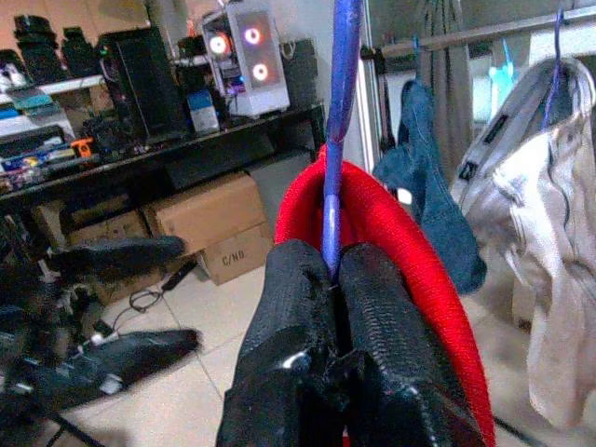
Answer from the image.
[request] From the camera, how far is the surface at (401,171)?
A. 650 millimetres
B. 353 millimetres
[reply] A. 650 millimetres
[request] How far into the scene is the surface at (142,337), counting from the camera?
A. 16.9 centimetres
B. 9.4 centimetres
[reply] A. 16.9 centimetres
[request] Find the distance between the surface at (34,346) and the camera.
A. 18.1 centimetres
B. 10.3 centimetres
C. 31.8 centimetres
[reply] A. 18.1 centimetres
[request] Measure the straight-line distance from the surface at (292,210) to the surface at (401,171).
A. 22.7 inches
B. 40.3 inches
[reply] A. 22.7 inches
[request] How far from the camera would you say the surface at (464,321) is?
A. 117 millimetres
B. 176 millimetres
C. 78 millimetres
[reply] C. 78 millimetres
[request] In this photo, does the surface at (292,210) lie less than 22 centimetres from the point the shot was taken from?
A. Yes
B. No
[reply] A. Yes
